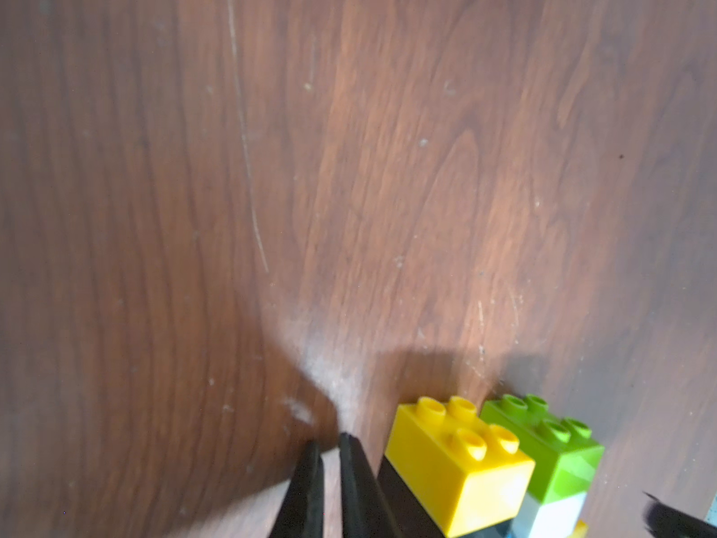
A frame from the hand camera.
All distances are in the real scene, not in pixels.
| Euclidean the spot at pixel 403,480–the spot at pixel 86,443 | 9.0 cm |
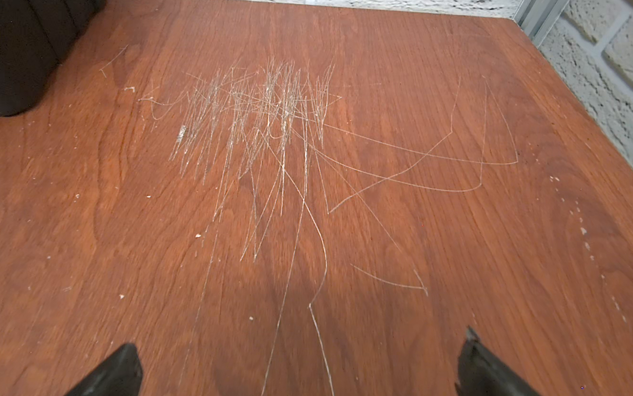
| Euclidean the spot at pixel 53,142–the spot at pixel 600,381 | 34.2 cm |
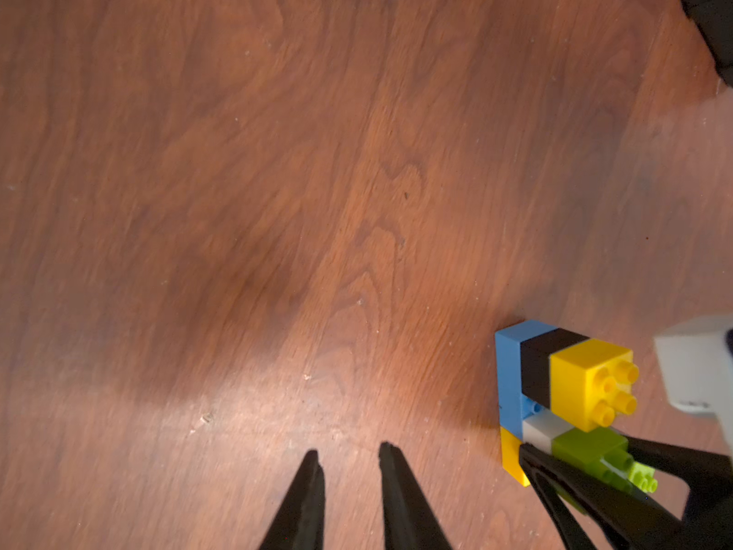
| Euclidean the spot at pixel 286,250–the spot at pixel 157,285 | 5.0 cm |
